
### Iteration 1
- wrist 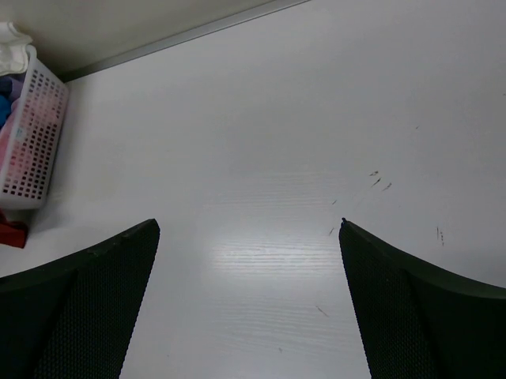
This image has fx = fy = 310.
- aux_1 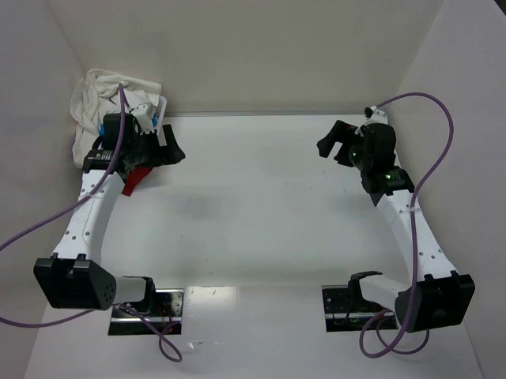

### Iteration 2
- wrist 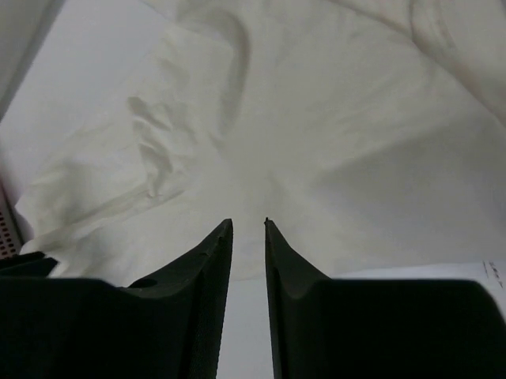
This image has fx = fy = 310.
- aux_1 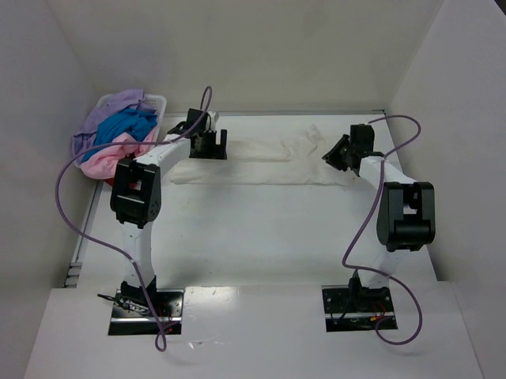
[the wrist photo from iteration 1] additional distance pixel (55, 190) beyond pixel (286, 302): 24.5cm
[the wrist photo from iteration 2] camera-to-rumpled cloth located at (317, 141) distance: 21.1cm
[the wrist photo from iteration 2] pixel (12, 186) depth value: 57.1cm
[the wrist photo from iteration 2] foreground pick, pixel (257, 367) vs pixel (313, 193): pixel (313, 193)
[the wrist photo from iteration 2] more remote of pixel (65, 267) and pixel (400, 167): pixel (65, 267)
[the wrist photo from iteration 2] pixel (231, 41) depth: 23.4cm
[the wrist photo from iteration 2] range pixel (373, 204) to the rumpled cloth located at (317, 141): 5.6cm
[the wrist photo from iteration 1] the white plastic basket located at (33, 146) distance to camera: 60.0cm
